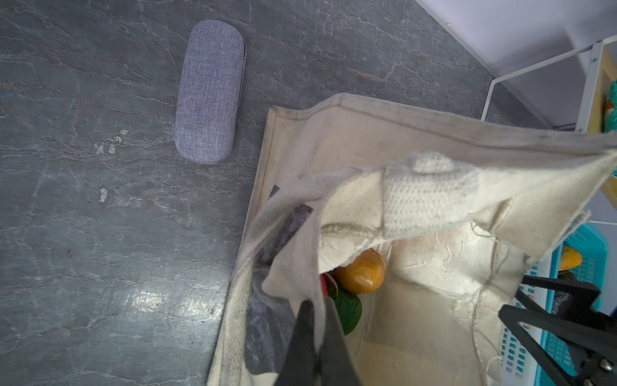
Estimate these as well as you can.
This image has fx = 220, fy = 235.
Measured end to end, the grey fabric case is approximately 15.9 centimeters.
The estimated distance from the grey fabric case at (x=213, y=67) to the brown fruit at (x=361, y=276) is 28.5 centimeters.
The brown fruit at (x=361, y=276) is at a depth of 25.4 centimeters.
